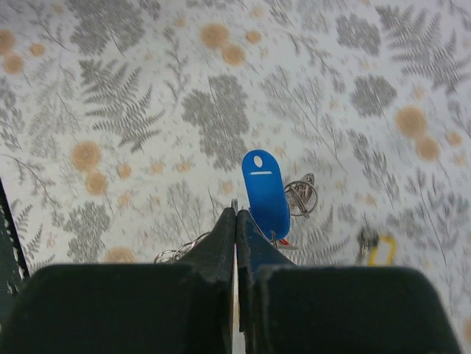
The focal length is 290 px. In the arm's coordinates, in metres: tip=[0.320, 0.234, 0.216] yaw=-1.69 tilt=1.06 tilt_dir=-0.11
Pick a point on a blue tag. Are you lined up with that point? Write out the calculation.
Blue tag: pixel (260, 169)
Spot straight below the gripper: (242, 226)
Offset right in the image ~ 0.012 m
Offset up in the image ~ 0.023 m
Image right, in the arm's axes = (cos(yaw), sin(yaw)) = (cos(-1.69), sin(-1.69)) = (-0.119, -0.993)
Image up, in the arm's axes = (-sin(yaw), cos(yaw)) = (0.993, -0.119)
Move = offset right * image right + offset up * image up = 0.012 * (-0.119, -0.993) + 0.023 * (0.993, -0.119) = (0.021, -0.015) m
New position = tip + move = (0.320, 0.234) + (0.021, -0.015) = (0.341, 0.219) m
Length of the move = sqrt(0.021**2 + (-0.015)**2) = 0.026 m
Lined up (within 0.02 m)? 0.026 >= 0.02, so no
